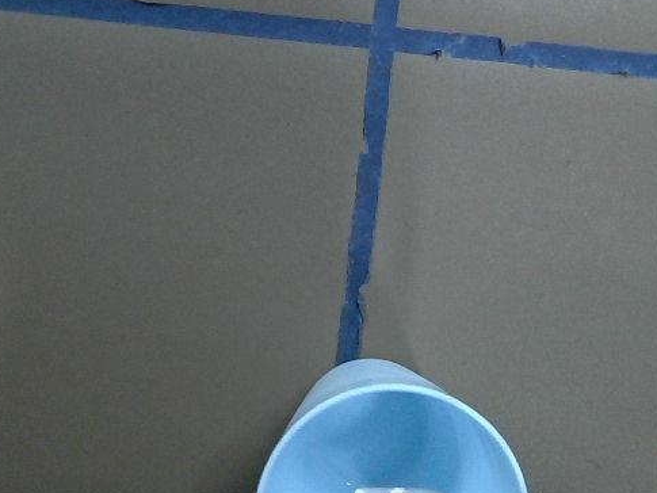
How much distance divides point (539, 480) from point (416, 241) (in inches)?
4.33

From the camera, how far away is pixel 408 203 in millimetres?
254

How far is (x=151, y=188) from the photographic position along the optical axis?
0.832 ft

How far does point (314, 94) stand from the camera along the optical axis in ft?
0.827

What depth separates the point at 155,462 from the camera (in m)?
0.258

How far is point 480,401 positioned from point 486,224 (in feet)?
0.238

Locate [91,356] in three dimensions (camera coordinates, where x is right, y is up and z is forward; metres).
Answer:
(-0.097, -0.045, 0.256)

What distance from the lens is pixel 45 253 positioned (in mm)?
255

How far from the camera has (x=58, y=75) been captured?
0.826 feet

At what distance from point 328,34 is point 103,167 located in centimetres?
10.5

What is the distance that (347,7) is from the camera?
0.822 feet

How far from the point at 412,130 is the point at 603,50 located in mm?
83

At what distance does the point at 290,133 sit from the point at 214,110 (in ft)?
0.105

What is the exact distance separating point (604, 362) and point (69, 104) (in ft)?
0.791

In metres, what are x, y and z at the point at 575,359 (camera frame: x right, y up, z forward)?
(0.100, -0.046, 0.256)

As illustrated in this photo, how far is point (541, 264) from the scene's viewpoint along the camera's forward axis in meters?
0.254

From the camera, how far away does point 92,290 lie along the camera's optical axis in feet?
0.837

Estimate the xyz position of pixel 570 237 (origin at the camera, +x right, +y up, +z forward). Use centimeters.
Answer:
(9.8, 0.4, 25.4)
